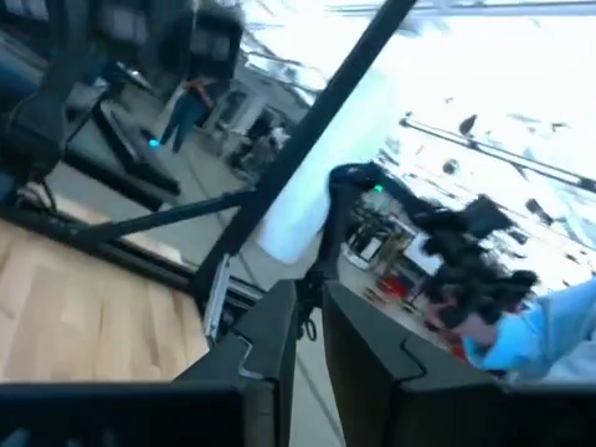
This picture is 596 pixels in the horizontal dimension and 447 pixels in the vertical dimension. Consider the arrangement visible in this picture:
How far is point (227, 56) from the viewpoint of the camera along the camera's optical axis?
0.35 metres

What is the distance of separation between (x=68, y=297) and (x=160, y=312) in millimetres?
152

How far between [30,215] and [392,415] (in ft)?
2.19

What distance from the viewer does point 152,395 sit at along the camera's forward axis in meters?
0.03

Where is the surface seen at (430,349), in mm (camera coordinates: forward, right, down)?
(69, 22, 21)

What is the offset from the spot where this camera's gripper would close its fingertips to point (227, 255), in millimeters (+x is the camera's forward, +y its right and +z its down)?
(615, -132, 37)

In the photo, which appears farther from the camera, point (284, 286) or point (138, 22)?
point (138, 22)

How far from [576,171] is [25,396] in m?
4.07

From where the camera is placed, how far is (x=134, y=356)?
498 millimetres

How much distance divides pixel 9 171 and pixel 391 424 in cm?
66.4

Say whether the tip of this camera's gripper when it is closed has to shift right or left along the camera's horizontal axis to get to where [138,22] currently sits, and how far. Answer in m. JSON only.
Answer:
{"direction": "left", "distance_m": 0.134}

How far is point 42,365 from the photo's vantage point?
0.40m

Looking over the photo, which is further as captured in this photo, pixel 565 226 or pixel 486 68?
pixel 565 226

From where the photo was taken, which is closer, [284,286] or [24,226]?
[284,286]

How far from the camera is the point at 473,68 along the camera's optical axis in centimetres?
293.3

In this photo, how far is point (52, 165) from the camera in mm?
571

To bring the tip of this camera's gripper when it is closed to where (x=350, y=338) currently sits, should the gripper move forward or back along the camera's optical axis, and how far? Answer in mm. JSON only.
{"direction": "back", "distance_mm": 30}

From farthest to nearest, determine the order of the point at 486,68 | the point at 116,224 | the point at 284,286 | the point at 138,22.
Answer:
the point at 486,68, the point at 116,224, the point at 138,22, the point at 284,286

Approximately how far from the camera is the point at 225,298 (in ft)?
2.55

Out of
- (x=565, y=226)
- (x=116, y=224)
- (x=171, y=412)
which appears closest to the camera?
(x=171, y=412)

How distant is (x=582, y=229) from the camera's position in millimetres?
3384

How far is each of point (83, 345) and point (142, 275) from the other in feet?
0.78

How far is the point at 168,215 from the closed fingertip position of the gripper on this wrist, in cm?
61.6

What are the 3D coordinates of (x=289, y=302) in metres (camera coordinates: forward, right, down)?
(0.091, -0.002, 0.018)

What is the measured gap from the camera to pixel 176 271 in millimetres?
739

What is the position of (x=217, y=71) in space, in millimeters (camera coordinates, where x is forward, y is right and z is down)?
(353, -71, -135)

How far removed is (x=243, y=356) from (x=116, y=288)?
0.61 meters
